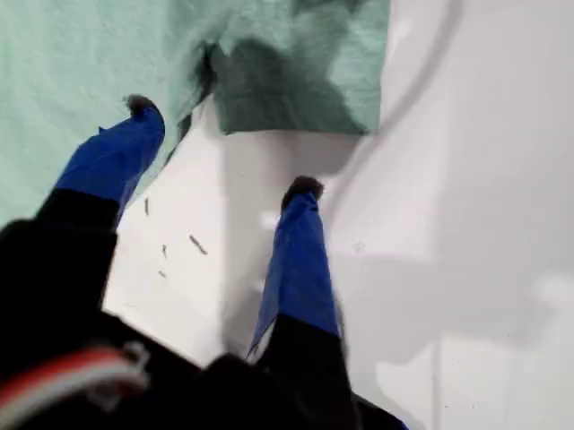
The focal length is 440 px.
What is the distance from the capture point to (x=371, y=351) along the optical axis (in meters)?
0.252

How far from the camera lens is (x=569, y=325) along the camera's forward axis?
0.690ft

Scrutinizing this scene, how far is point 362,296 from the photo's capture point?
9.42 inches

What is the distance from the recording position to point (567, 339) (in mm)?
214

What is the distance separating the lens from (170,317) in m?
0.310
